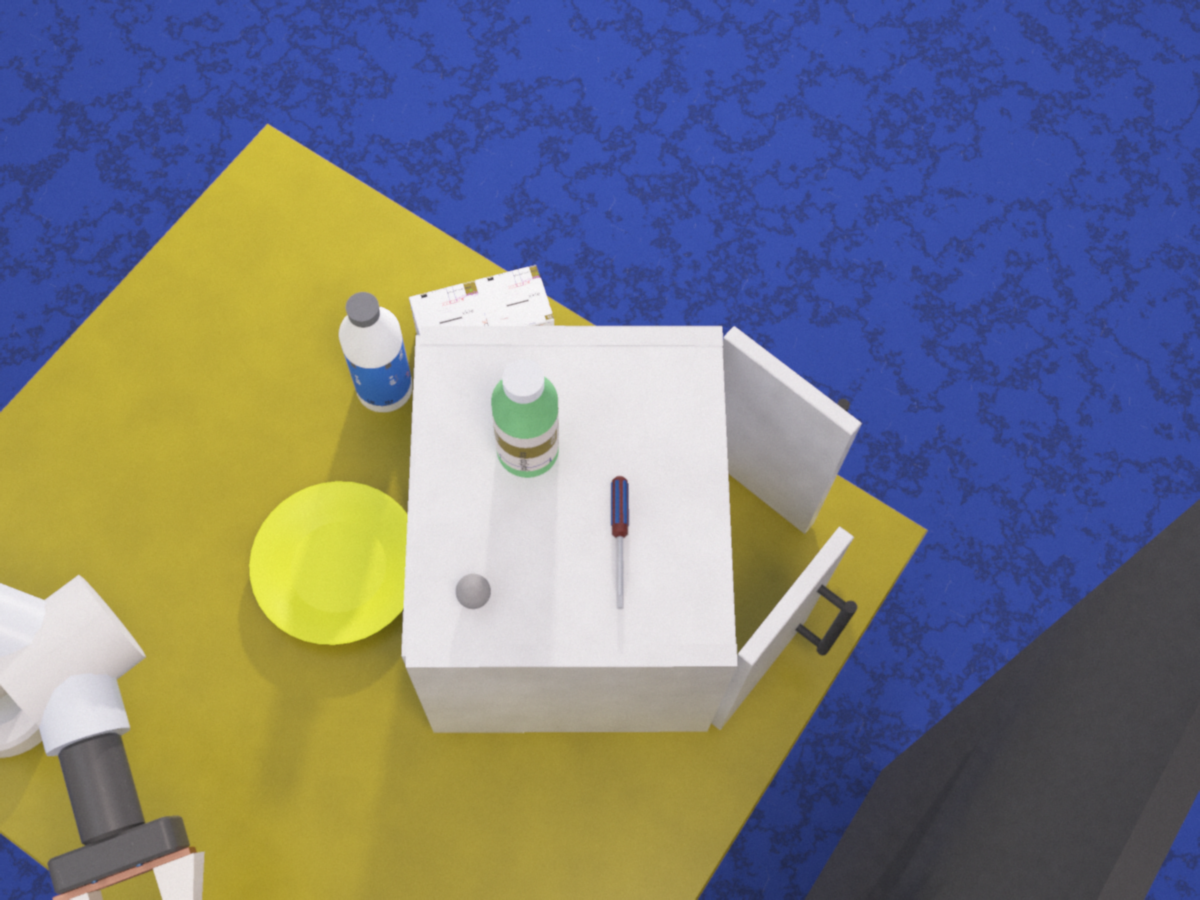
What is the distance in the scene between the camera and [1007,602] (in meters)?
2.332

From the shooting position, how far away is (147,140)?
103.56 inches

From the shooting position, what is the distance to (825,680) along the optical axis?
1.356 m

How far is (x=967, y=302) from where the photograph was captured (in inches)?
100.03

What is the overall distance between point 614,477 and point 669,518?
5.5 centimetres

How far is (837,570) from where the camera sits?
1.398 meters

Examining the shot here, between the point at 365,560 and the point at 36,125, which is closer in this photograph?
the point at 365,560

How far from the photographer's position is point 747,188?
2620 millimetres

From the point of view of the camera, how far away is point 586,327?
3.967 feet

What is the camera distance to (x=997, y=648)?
230.3cm

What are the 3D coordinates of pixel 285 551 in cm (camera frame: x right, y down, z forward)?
(-30.3, 9.8, 138.5)

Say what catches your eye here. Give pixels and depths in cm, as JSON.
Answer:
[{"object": "plate", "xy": [332, 563], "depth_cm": 138.5}, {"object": "screwdriver", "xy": [619, 530], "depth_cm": 112.7}]

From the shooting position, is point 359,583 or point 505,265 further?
point 505,265

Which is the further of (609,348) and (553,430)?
(609,348)

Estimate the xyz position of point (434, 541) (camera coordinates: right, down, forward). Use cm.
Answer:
(-13.1, 7.2, 113.5)

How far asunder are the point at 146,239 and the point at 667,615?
174.6 cm

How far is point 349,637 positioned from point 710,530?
394 mm

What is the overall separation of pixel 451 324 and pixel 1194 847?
150.0cm
